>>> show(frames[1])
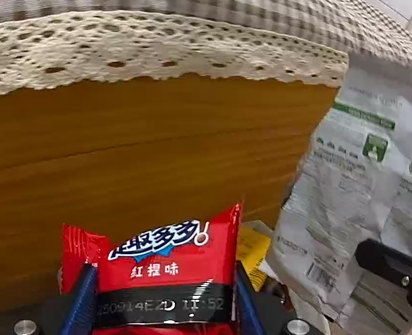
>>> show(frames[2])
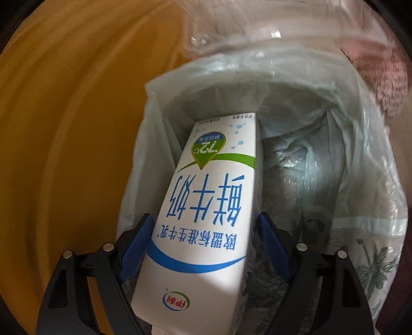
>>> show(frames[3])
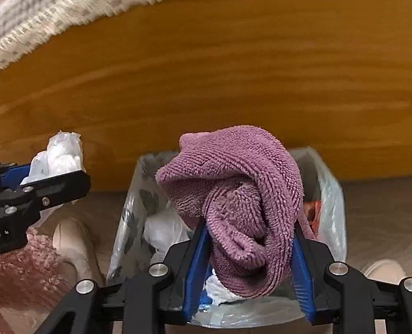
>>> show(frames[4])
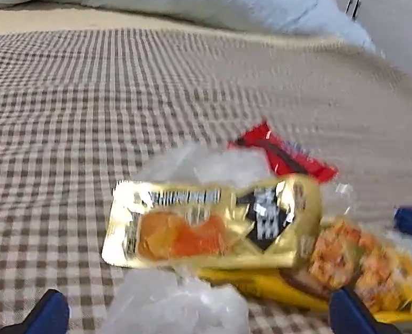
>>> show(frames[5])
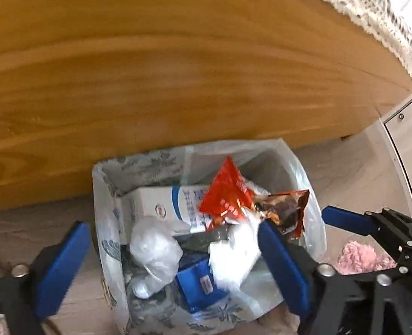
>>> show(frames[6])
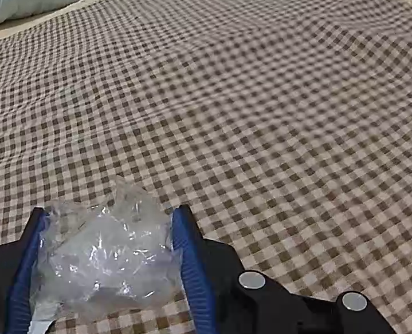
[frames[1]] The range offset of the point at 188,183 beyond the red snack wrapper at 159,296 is 16.3 cm.
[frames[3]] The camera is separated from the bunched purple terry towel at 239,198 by 9.5 cm.
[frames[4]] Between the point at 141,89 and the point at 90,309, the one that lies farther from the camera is the point at 141,89.
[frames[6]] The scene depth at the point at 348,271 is 18.0 cm.
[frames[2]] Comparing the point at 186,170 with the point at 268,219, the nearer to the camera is the point at 268,219.
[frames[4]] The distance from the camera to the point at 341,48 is 80.6 cm.
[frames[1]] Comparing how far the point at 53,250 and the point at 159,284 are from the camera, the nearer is the point at 159,284.
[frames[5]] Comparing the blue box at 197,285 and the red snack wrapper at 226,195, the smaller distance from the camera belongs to the blue box.
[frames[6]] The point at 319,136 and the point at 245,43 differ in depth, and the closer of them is the point at 319,136.
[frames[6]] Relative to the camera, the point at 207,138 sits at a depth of 28.4 cm.
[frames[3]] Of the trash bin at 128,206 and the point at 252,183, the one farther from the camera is the trash bin at 128,206.
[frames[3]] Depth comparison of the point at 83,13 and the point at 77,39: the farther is the point at 77,39.
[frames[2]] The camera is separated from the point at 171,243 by 8.8 cm.
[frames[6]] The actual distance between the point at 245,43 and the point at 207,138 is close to 14.9 cm.
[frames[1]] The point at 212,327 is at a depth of 9.2 cm.
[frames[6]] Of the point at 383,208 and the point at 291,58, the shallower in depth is the point at 383,208.
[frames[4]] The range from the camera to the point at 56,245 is 18.4 cm.
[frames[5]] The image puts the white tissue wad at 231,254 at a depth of 26.9 cm.
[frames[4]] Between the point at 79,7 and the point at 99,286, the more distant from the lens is the point at 79,7.
